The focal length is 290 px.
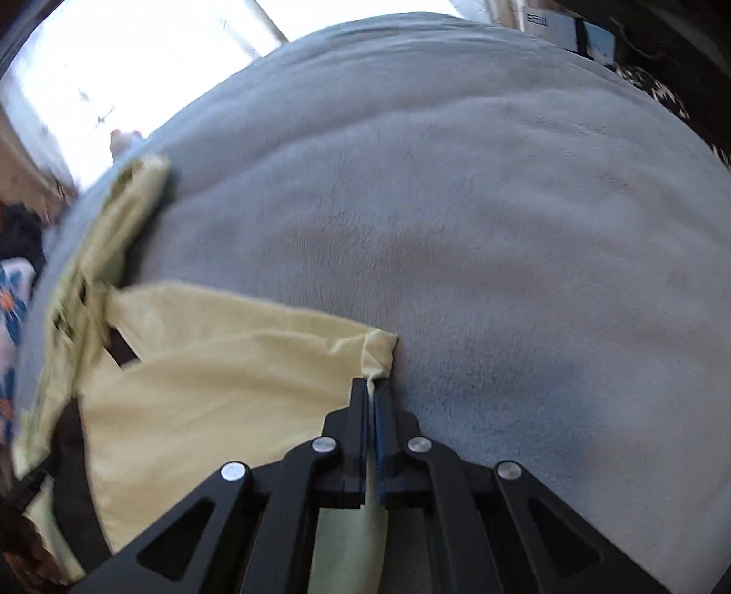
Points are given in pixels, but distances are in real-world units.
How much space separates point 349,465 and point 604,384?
0.103 meters

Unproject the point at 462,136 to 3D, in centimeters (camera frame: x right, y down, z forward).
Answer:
(6.8, -11.5, 17.9)

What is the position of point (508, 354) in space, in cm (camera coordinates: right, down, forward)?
(5.6, 2.2, 10.5)

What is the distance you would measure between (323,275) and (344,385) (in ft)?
0.192

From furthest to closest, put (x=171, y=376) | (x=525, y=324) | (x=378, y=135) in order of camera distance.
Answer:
(x=378, y=135)
(x=171, y=376)
(x=525, y=324)

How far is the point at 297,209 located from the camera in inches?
7.06

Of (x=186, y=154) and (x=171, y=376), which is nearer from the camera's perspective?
(x=171, y=376)

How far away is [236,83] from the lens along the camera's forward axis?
49.4cm

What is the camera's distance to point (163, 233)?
9.03 inches

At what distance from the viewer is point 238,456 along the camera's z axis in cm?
10.1

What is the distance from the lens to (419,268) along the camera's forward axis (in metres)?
0.134

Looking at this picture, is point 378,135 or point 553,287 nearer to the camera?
point 553,287

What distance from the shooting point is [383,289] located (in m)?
0.134

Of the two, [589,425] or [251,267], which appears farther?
[251,267]

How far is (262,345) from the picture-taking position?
0.418 ft

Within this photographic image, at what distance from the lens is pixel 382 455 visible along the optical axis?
0.072 meters

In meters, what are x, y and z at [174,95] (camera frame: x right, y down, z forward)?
(-0.684, -0.736, 0.692)

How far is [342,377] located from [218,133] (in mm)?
364

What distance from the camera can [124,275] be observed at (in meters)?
0.216

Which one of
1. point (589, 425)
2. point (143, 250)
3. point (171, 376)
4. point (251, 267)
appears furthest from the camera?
point (143, 250)

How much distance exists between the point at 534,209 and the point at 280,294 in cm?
14.3

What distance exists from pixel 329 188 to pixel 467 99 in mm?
157

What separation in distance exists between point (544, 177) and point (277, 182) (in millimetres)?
184
